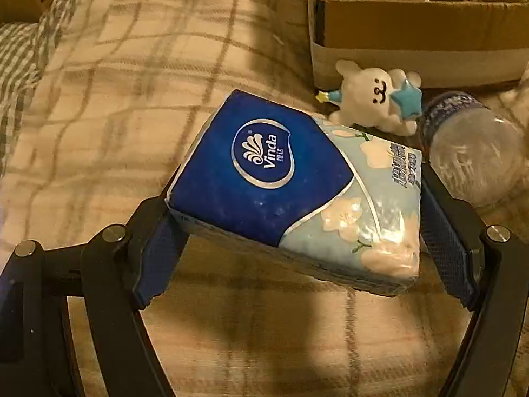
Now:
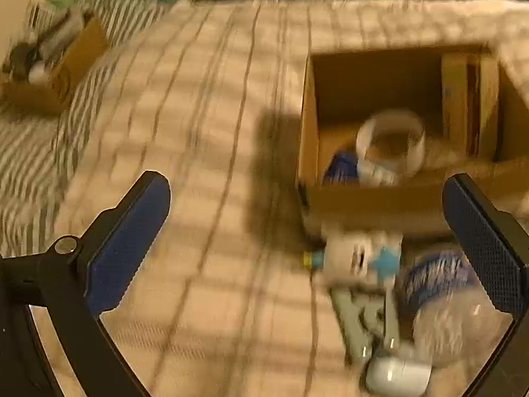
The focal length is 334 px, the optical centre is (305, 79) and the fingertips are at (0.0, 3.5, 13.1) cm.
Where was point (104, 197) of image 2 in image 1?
[91, 54]
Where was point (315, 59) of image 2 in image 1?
out of view
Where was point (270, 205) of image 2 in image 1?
[275, 52]
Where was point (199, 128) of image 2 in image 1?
out of view
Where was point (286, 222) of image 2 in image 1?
[292, 71]
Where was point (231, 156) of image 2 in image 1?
[231, 9]
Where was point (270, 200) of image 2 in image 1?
[275, 48]
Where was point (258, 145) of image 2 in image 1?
[257, 5]
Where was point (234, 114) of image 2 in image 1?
out of view
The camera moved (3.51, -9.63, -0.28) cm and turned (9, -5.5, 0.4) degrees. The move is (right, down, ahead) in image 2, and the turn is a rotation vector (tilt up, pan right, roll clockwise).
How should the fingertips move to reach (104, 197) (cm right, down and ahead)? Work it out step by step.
Match in image 1: (91, 54)
Lens distortion: too large to triangulate
Estimated depth ≈ 26.4 cm
Right of the camera ≈ -19.3 cm
Down from the camera ≈ 11.3 cm
From the fingertips = (right, down, depth) − fingertips = (-19.3, 11.3, 26.4) − (0.0, 3.5, 13.1) = (-19.3, 7.8, 13.3) cm
Between the fingers? no
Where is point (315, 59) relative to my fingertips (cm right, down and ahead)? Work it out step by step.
Match in image 1: out of view, so can't triangulate
Estimated depth ≈ 38.1 cm
Right of the camera = (x − centre x) × depth ÷ focal length = (315 − 305) × 38.1 ÷ 334 = 1.1 cm
Down from the camera = (y − centre y) × depth ÷ focal length = (59 − 79) × 38.1 ÷ 334 = -2.3 cm
From the fingertips = (right, down, depth) − fingertips = (1.1, -2.3, 38.1) − (0.0, 3.5, 13.1) = (1.1, -5.8, 25.0) cm
Between the fingers? no
